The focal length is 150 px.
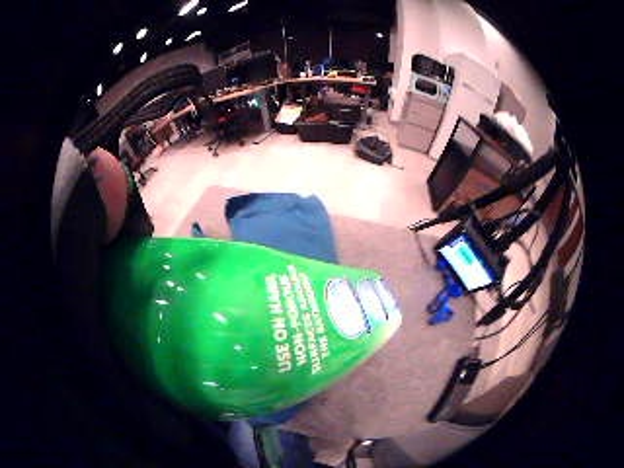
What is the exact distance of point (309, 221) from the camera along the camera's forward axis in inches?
11.28

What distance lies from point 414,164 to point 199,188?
217.2 centimetres

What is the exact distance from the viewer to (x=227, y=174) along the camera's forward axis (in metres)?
1.293

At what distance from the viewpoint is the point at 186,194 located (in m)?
1.202

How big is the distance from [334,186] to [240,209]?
0.883 m

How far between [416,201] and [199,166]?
2379 millimetres

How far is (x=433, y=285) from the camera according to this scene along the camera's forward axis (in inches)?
8.72

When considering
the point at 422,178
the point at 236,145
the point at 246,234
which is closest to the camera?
the point at 246,234

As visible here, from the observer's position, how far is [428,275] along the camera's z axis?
0.233 meters

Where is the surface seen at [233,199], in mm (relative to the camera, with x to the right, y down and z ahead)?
(-184, -56, 295)

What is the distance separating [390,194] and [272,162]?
3.596 ft

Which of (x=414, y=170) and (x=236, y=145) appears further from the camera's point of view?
(x=236, y=145)

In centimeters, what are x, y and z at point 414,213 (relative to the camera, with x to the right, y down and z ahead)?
(69.9, -8.5, 93.1)

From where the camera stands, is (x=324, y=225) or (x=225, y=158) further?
(x=225, y=158)

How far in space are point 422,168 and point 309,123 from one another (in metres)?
1.214

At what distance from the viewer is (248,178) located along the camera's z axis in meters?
1.215

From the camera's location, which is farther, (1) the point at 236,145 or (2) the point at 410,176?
(1) the point at 236,145

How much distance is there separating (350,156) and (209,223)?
4.330 feet

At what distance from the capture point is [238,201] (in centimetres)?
30.7

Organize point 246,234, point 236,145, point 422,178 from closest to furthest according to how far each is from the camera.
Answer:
1. point 246,234
2. point 422,178
3. point 236,145

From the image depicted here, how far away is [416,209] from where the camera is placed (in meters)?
0.947

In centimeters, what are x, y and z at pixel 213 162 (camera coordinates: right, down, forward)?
(-125.3, -76.2, 147.1)

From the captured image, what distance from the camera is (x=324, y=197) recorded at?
1.040 meters
